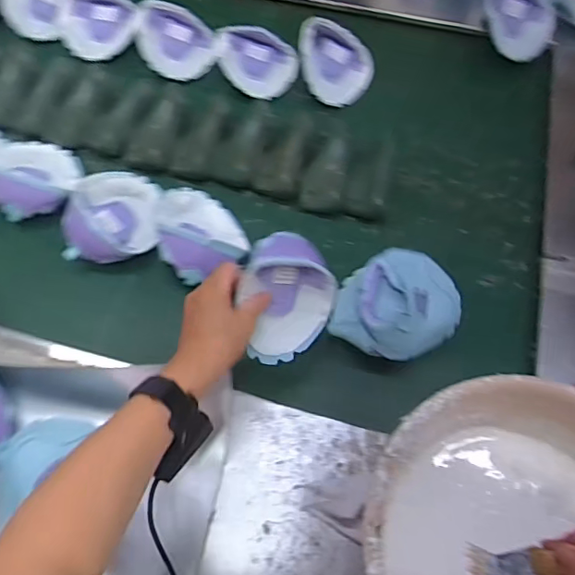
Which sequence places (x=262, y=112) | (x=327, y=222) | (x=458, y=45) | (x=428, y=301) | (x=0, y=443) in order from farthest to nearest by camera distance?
(x=458, y=45), (x=262, y=112), (x=327, y=222), (x=428, y=301), (x=0, y=443)

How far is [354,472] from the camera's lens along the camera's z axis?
0.606 m

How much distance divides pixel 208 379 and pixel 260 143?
18.86 inches

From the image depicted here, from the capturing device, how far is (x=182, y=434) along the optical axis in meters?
0.466

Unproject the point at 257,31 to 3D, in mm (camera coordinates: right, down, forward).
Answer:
(-52, -442, 927)

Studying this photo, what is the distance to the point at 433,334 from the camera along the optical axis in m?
0.671

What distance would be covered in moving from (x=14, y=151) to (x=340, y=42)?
56.7 cm

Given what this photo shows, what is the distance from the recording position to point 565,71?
1161 millimetres

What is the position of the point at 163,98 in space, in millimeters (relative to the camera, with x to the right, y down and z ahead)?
(-205, -311, 882)

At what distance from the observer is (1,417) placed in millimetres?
583

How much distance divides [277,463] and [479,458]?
8.86 inches

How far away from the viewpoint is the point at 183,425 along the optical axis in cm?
46.5

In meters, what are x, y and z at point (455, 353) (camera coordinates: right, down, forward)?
(0.228, 0.090, 0.728)

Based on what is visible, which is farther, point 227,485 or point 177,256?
point 177,256

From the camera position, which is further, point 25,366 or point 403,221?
point 403,221

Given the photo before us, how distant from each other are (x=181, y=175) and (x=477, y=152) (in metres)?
0.481

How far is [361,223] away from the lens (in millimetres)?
805

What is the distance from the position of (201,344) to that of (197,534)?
22.0cm

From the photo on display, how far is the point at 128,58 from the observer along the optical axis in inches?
38.41

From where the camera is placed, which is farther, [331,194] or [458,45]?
[458,45]

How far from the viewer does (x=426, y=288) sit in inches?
26.04

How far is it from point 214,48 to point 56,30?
0.303 m

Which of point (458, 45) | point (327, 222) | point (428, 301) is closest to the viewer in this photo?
point (428, 301)
